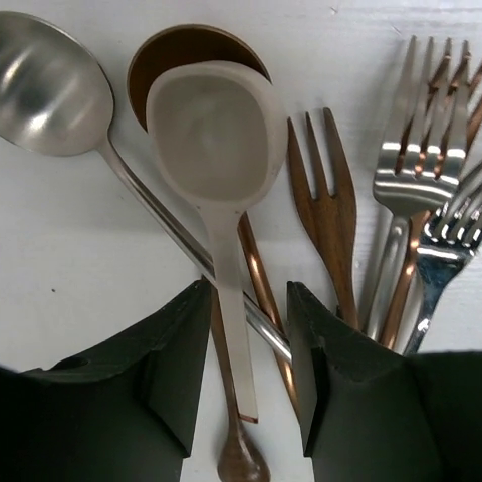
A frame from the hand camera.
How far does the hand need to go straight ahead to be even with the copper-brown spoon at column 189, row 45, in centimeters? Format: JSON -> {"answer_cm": 4.1}
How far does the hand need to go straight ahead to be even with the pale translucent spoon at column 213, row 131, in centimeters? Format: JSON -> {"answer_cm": 2.5}
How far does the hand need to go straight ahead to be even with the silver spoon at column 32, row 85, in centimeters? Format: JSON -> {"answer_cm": 4.9}
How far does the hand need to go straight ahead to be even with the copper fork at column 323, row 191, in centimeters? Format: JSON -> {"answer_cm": 3.4}
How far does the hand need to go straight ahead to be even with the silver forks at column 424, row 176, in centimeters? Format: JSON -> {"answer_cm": 1.9}
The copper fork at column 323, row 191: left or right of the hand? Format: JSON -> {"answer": "right"}
